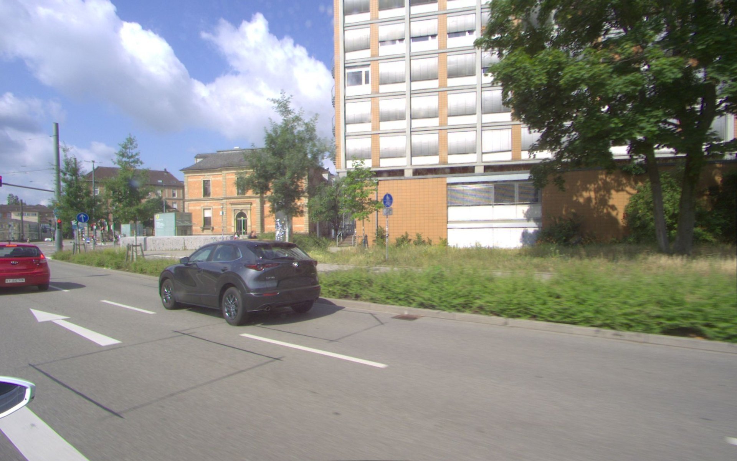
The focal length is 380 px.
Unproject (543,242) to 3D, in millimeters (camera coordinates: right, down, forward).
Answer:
(10036, 261, 21702)

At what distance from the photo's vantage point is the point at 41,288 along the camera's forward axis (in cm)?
1174

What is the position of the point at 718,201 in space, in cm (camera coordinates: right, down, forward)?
(1940, -192, 2091)

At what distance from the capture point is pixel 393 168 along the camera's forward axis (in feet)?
124

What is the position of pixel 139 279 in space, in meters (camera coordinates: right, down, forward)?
(-8.71, 1.54, 14.27)

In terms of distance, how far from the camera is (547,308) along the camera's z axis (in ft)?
21.4

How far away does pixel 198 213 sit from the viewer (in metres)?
56.9

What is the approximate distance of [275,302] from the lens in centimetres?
649

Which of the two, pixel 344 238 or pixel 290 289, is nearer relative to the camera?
pixel 290 289

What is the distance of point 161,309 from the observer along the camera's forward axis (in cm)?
830

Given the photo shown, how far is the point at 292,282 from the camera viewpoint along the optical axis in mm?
6881

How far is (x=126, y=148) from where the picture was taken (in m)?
18.2

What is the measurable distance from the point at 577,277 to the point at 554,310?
95 cm

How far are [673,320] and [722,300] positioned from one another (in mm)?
631

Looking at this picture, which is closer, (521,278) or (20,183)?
(521,278)

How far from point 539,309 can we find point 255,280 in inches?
194

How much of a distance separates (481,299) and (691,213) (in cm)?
1046

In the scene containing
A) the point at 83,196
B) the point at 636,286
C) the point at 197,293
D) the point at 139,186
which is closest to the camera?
the point at 636,286

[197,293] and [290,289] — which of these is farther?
[197,293]

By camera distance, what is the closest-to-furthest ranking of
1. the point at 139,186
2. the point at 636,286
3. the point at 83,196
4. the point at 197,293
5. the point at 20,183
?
the point at 636,286, the point at 197,293, the point at 139,186, the point at 83,196, the point at 20,183

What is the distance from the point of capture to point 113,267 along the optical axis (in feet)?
60.8

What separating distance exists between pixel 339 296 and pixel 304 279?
8.57ft

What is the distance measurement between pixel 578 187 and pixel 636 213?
3332mm
